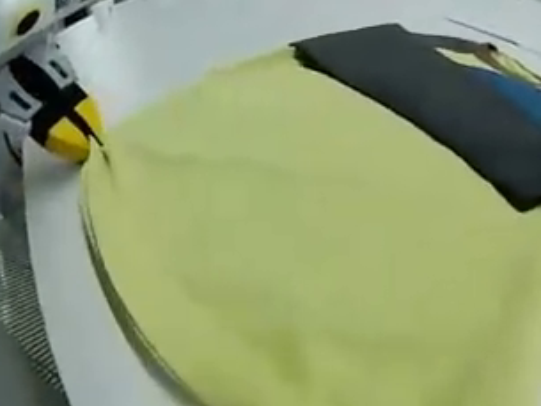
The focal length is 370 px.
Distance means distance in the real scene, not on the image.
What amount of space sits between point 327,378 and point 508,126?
21.6cm

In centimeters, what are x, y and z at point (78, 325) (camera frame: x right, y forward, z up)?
(-9.8, 16.3, -5.3)

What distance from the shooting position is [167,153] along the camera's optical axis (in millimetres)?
255

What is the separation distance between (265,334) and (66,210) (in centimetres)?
18.2

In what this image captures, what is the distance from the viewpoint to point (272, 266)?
16.2 cm

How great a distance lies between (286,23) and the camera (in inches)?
18.62

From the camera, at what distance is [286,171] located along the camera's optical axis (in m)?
0.21

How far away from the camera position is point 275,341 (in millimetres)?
133

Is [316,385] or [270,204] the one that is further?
[270,204]

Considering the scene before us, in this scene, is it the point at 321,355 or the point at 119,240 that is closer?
the point at 321,355

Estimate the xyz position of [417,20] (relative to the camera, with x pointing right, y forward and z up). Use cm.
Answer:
(18.3, 45.4, 26.8)

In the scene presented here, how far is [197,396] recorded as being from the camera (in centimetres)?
12.5

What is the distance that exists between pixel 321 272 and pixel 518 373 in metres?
0.09

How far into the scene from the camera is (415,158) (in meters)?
0.21

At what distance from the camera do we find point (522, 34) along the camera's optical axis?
42.9cm

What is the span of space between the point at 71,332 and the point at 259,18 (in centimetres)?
49.8

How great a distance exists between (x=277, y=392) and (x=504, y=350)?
88mm

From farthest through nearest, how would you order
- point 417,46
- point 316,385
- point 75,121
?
point 417,46, point 75,121, point 316,385

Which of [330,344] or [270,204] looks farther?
[270,204]

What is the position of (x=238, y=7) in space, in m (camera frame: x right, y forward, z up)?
(-0.073, 0.612, 0.355)

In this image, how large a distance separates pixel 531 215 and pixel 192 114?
0.25 metres

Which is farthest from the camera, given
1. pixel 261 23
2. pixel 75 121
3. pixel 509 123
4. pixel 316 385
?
pixel 261 23

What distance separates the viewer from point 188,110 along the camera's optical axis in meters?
0.30
